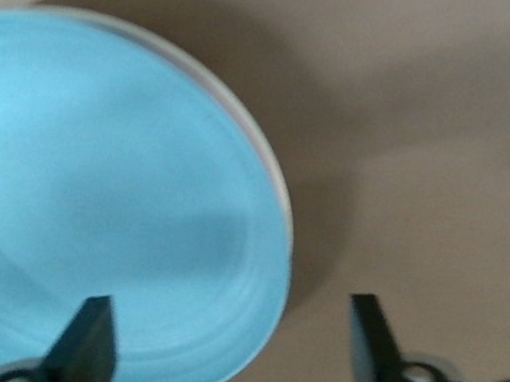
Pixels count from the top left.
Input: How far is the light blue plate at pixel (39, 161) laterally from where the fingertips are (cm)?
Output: Best guess: 9.4 centimeters to the left.
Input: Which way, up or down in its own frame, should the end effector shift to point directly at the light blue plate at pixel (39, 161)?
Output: Move up.
